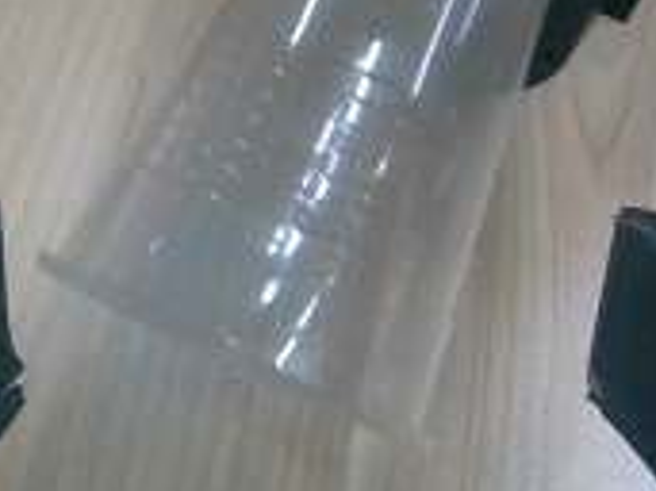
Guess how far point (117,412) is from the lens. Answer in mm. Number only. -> 196
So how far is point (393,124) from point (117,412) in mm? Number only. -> 109
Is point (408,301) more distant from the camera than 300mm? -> nope
